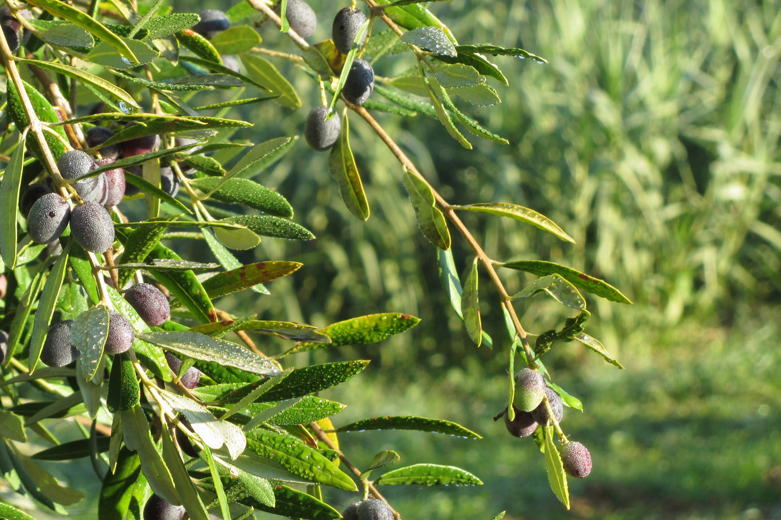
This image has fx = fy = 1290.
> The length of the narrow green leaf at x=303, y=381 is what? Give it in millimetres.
Maybe 56 mm.
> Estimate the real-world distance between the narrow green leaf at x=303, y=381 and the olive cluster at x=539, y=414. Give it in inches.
My estimate is 4.0 in.
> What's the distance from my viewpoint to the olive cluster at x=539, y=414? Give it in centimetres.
The olive cluster at x=539, y=414 sits about 51.8 cm away.
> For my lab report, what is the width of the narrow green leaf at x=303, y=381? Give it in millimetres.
It measures about 10 mm.
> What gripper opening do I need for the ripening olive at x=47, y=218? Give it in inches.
My estimate is 0.7 in.
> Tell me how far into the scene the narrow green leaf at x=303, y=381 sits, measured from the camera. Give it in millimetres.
Maybe 487 mm.
